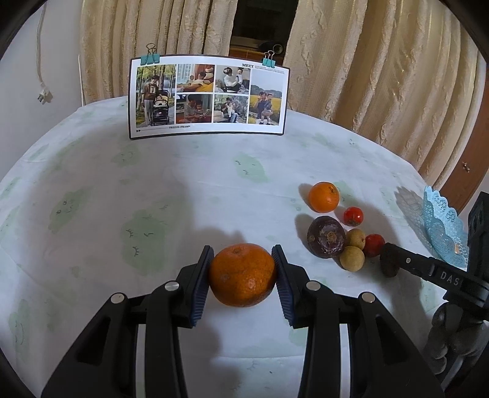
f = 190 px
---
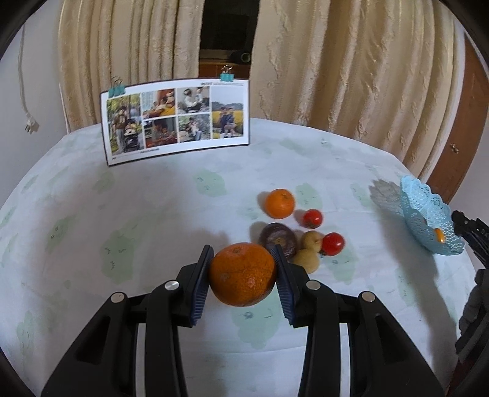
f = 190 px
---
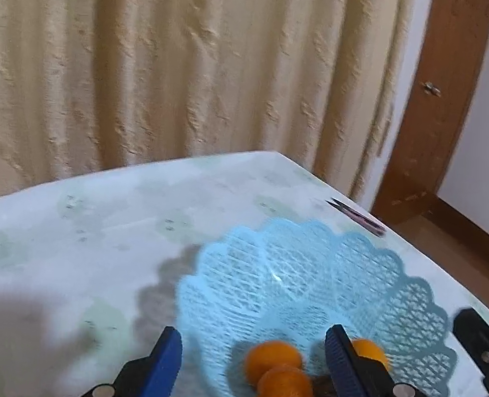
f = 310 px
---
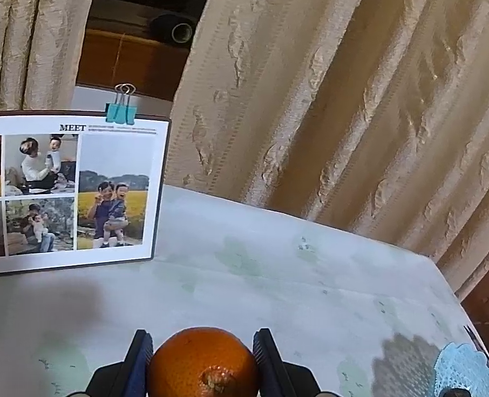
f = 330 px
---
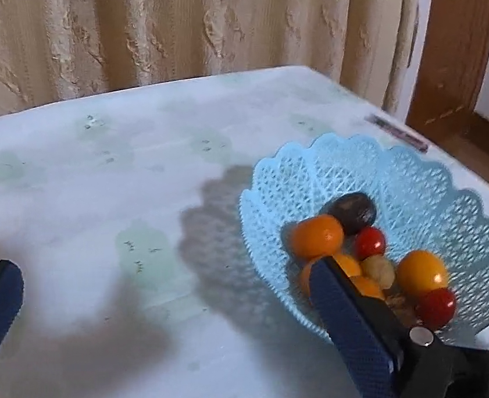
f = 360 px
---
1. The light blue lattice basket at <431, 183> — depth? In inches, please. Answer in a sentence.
It's 11.9 inches away.
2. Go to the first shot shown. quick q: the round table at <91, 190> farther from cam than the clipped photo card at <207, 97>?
no
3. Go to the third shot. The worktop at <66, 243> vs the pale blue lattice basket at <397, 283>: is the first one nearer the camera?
no
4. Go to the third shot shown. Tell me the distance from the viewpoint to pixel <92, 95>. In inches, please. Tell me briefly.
Estimated at 23.1 inches.
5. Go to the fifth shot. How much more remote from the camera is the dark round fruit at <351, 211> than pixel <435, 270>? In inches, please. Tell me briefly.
2.3 inches farther.
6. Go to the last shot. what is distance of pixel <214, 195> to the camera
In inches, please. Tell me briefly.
About 13.0 inches from the camera.
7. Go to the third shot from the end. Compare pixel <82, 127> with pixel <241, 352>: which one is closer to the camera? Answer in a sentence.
Pretty sure it's pixel <241, 352>.
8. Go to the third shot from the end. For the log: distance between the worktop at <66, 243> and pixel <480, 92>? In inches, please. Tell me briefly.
Best guess: 101.0 inches.
